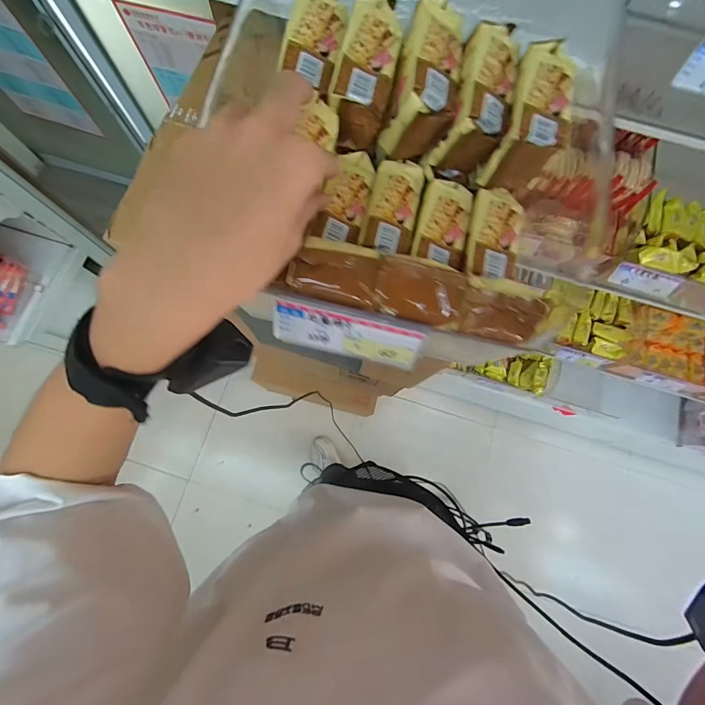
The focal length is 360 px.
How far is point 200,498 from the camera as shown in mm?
1476

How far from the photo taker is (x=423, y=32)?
263 millimetres

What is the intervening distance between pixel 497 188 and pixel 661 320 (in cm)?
93.8

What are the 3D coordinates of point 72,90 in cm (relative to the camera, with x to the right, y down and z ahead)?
(-99.9, -93.6, 124.8)

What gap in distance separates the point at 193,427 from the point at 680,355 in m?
1.635

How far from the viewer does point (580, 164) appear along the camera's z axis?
547mm

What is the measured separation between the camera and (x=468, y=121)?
259 mm

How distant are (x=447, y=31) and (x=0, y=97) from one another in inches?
82.32

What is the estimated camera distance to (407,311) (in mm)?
237

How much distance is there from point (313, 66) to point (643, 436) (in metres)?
1.548

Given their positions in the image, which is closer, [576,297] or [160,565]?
[160,565]

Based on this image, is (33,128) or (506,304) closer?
(506,304)

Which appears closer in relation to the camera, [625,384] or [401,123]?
[401,123]

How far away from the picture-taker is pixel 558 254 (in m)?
0.667

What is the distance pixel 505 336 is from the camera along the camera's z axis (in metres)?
0.243

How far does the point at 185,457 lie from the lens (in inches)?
58.10

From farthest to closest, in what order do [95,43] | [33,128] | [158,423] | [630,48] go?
[33,128]
[158,423]
[95,43]
[630,48]

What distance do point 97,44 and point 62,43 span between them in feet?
0.328

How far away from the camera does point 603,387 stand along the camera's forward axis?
1.273 metres

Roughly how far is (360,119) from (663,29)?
2.056 feet

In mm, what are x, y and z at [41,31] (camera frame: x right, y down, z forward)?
(-890, -917, 995)

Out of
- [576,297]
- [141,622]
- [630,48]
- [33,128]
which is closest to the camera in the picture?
[141,622]

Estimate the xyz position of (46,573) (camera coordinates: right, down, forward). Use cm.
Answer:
(-16.6, 12.0, 19.3)
